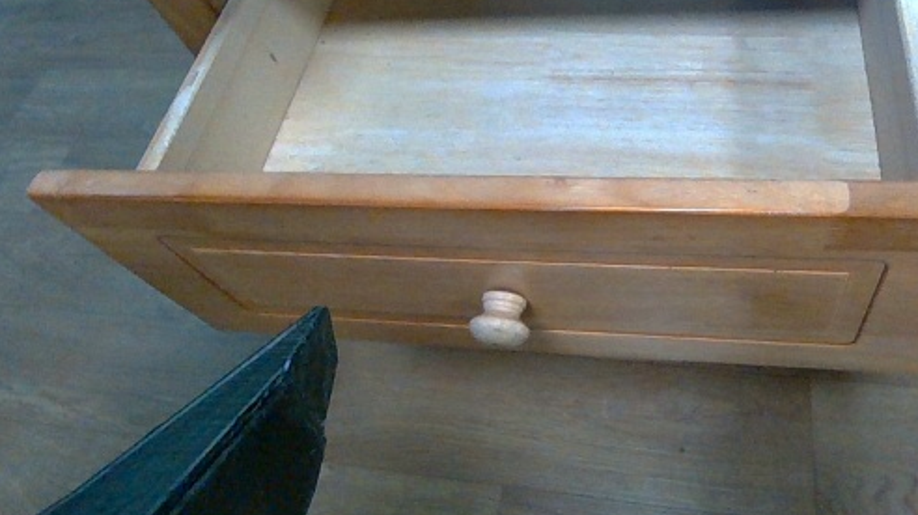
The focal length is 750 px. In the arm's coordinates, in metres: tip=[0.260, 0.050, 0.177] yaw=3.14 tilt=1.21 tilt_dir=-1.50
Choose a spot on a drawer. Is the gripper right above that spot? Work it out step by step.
Drawer: pixel (528, 196)
Where the gripper would land: below the image
Offset right in the image: about -0.038 m
Offset up in the image: about 0.099 m
Image right, in the arm's axes = (cos(yaw), sin(yaw)) = (cos(3.14), sin(3.14)) = (-1.000, 0.002)
Image up, in the arm's axes = (-sin(yaw), cos(yaw)) = (-0.002, -1.000)
Move = offset right * image right + offset up * image up = -0.038 * (-1.000, 0.002) + 0.099 * (-0.002, -1.000) = (0.038, -0.099) m
Target = tip + move = (0.260, 0.050) + (0.038, -0.099) = (0.298, -0.049) m
Length of the move = sqrt(0.038^2 + (-0.099)^2) = 0.106 m
Lined up (within 0.02 m)? 0.106 >= 0.02, so no
